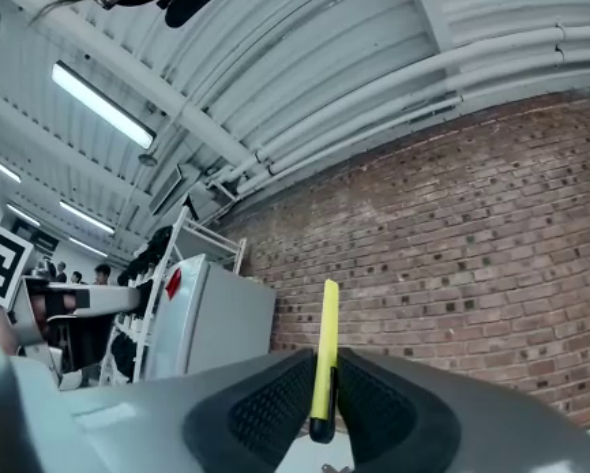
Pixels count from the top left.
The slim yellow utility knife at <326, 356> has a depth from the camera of 10 centimetres.
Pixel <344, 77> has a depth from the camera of 135 centimetres.
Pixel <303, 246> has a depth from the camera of 147 centimetres.
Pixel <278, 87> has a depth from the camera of 152 centimetres.
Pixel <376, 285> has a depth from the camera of 97 centimetres.
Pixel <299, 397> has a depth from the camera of 9 centimetres.
